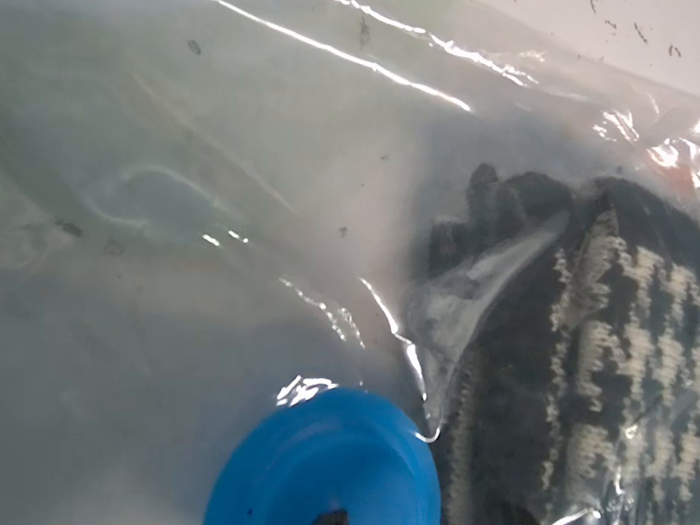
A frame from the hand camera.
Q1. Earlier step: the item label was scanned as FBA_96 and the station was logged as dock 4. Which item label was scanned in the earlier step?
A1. The item label scanned was FBA_96.

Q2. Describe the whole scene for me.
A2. A clear, shiny plastic sheet or bag covers most of the view, with bright glare along its creases. Dark knitted-looking fabric with a cream pattern shows through it on the right, and a rounded blue object sticks up from the bottom edge. The surface behind is pale grey with a few dark specks.

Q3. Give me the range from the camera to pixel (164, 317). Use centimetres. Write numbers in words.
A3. twelve centimetres

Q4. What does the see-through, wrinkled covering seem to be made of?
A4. Clear, thin plastic film

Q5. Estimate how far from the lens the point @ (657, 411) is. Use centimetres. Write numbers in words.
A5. fourteen centimetres

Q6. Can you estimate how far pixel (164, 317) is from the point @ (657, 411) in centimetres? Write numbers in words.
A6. fourteen centimetres

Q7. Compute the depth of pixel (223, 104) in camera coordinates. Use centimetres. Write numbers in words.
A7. thirteen centimetres

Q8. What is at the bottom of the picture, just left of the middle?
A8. It is a smooth, rounded blue object with a raised rim, perhaps a suction cup or cap.

